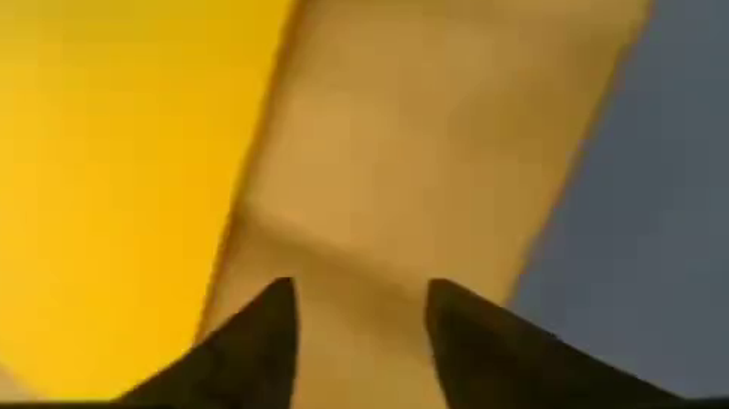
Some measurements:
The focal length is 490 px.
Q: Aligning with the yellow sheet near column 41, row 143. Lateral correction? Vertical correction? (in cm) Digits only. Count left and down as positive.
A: (13.2, -1.3)
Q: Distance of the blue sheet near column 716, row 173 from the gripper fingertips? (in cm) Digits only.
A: 9.1
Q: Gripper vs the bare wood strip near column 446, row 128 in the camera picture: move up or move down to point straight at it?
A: up
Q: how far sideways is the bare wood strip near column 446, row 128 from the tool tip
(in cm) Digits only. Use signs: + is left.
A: -2.4
